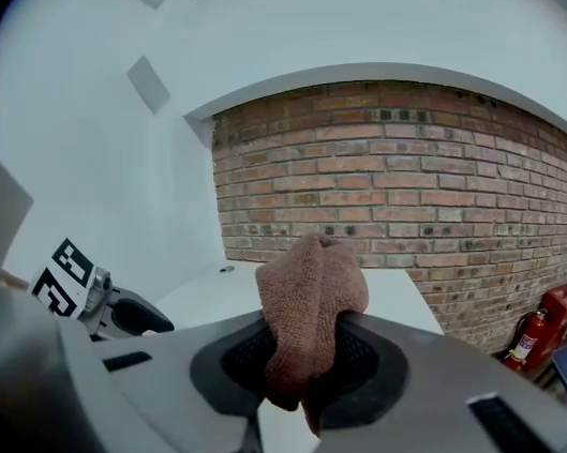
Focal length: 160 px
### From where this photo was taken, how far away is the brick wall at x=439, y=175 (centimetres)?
Roughly 41 centimetres from the viewpoint.

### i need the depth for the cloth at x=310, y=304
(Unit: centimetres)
Depth: 8 centimetres.

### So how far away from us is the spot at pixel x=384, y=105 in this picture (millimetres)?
Maybe 437 millimetres.

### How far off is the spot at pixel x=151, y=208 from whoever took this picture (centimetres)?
The spot at pixel x=151, y=208 sits about 51 centimetres away.

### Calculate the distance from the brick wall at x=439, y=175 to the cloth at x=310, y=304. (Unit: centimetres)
That's roughly 67 centimetres.

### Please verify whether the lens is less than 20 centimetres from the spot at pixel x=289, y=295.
Yes

